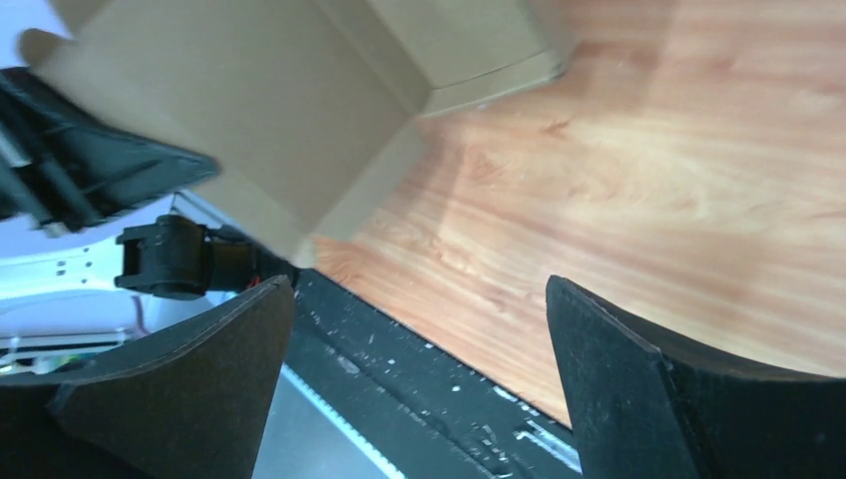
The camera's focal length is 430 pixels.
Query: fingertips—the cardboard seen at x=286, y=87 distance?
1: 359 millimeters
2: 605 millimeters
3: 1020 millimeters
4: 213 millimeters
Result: 4
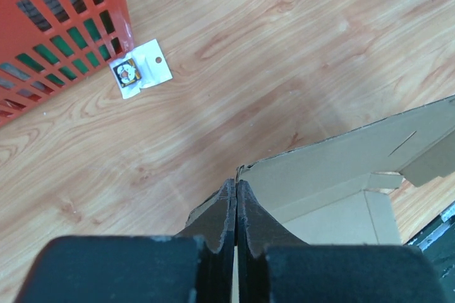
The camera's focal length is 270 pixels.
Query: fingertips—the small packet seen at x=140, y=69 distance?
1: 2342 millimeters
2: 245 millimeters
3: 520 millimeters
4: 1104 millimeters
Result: 2
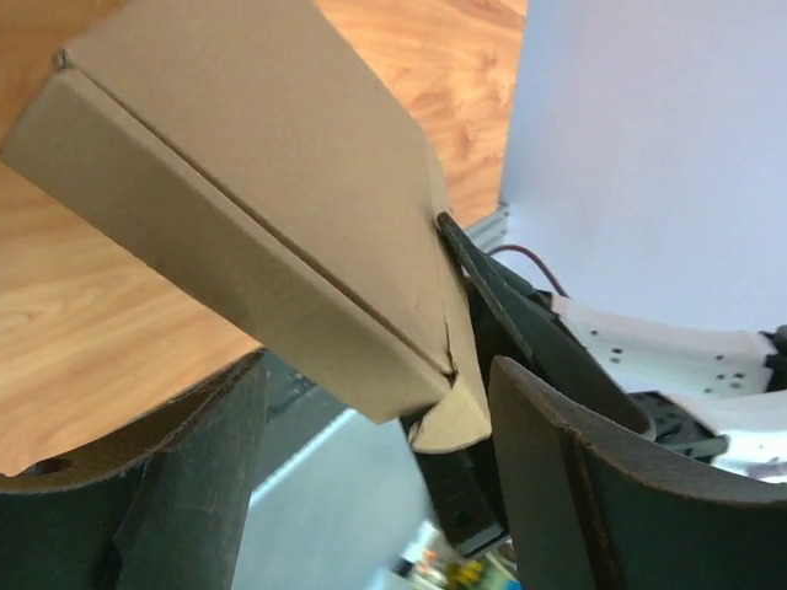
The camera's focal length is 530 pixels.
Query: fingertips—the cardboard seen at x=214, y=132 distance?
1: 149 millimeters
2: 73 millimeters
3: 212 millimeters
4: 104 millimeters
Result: 2
